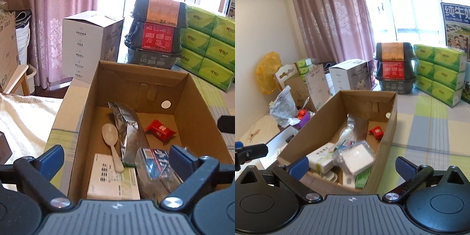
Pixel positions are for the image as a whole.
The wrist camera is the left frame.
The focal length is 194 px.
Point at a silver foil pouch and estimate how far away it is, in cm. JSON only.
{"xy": [128, 133], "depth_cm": 35.0}
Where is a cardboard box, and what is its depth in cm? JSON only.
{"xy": [201, 103], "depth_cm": 34.6}
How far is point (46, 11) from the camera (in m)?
1.361
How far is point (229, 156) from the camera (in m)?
0.232
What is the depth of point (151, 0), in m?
0.542
